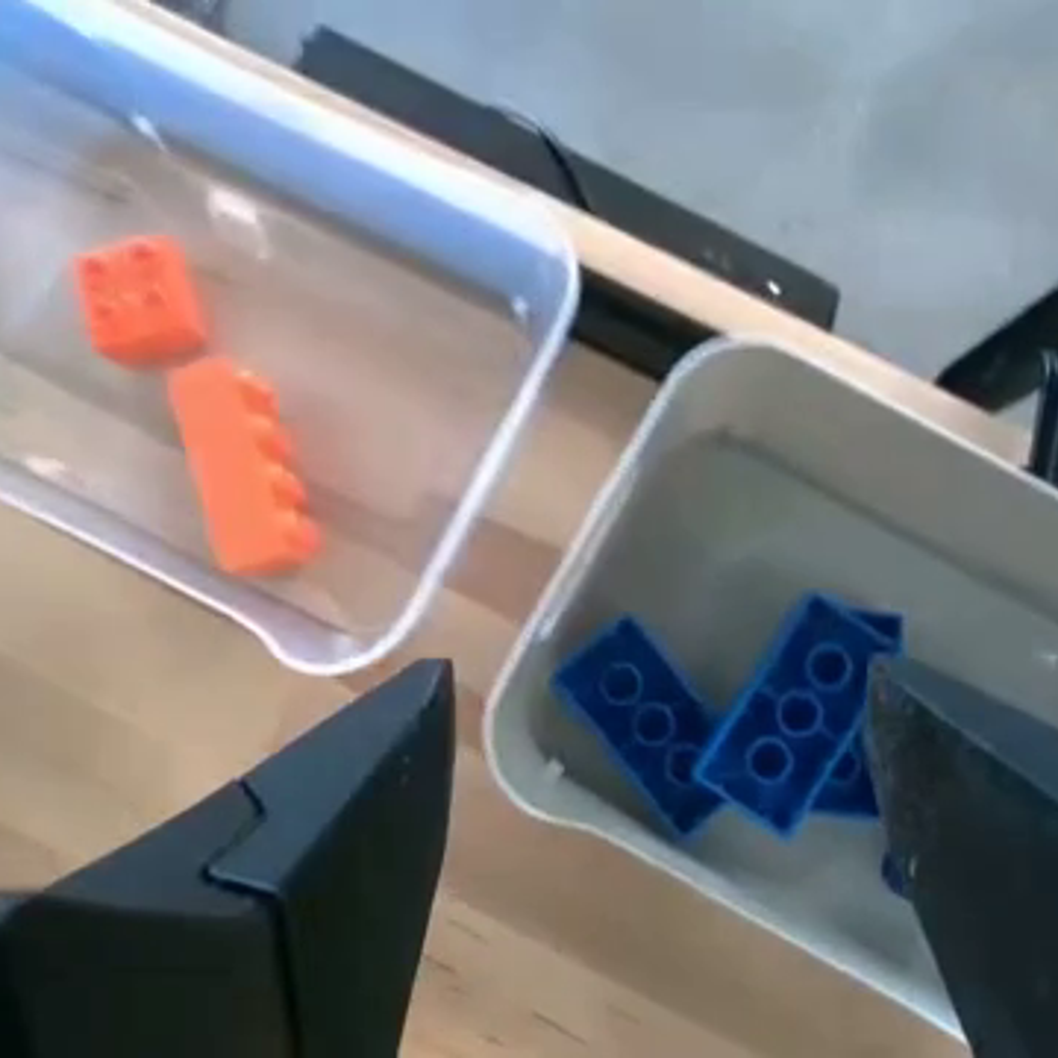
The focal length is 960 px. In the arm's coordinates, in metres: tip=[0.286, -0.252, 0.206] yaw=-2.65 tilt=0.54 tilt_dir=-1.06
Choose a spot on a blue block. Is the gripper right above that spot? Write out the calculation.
Blue block: pixel (615, 680)
Spot straight below the gripper: (620, 705)
Error right in the image ~ -0.002 m
Error up in the image ~ 0.008 m
Image right, in the arm's axes = (cos(yaw), sin(yaw)) = (cos(-2.65), sin(-2.65)) = (-0.882, -0.472)
Image up, in the arm's axes = (-sin(yaw), cos(yaw)) = (0.472, -0.882)
Move = error right * image right + error up * image up = -0.002 * (-0.882, -0.472) + 0.008 * (0.472, -0.882) = (0.006, -0.006) m
Goal = tip + move = (0.286, -0.252) + (0.006, -0.006) = (0.292, -0.258) m
Length of the move = sqrt(0.006**2 + (-0.006)**2) = 0.008 m
Lined up (within 0.02 m)? 0.008 < 0.02, so yes
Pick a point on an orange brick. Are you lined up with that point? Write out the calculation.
Orange brick: pixel (139, 307)
Spot straight below the gripper: (620, 705)
Error right in the image ~ -0.156 m
Error up in the image ~ 0.126 m
Image right, in the arm's axes = (cos(yaw), sin(yaw)) = (cos(-2.65), sin(-2.65)) = (-0.882, -0.472)
Image up, in the arm's axes = (-sin(yaw), cos(yaw)) = (0.472, -0.882)
Move = error right * image right + error up * image up = -0.156 * (-0.882, -0.472) + 0.126 * (0.472, -0.882) = (0.197, -0.038) m
Goal = tip + move = (0.286, -0.252) + (0.197, -0.038) = (0.483, -0.290) m
Length of the move = sqrt(0.197**2 + (-0.038)**2) = 0.201 m
Lined up (within 0.02 m)? 0.201 >= 0.02, so no
